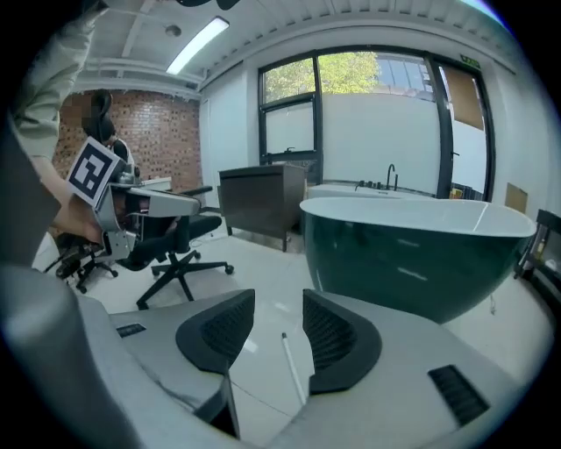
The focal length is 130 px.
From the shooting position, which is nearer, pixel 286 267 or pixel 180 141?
pixel 286 267

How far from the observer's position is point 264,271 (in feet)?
4.586

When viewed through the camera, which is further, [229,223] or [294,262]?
[229,223]

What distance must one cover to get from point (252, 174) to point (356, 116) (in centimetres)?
229.1

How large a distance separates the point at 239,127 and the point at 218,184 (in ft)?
5.472

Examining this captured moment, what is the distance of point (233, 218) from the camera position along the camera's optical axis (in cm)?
206.8

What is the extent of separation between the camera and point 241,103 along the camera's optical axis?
7.949ft

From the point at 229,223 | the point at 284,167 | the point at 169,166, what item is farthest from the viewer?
the point at 169,166

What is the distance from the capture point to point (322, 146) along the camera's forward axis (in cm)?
238.9

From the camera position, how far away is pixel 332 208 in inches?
49.26

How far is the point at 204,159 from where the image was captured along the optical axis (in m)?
3.602

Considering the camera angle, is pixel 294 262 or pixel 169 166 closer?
pixel 294 262

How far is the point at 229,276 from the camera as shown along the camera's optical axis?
1.300 metres

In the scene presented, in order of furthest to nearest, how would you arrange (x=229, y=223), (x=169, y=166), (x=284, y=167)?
(x=169, y=166) → (x=229, y=223) → (x=284, y=167)

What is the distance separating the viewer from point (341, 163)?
2.343 m

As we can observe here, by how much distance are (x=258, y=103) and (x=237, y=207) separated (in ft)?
9.197

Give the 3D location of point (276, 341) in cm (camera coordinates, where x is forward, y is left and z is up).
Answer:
(71.7, 1.8, -79.8)

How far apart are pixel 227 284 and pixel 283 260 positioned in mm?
699

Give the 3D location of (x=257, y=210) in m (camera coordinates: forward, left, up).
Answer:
(1.778, 0.298, 0.178)

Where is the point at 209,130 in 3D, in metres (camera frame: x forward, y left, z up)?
(3.133, 2.012, 2.704)

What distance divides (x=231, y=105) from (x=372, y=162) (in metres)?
3.473

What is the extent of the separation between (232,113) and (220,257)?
3.320 m

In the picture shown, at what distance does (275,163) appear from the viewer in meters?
3.000
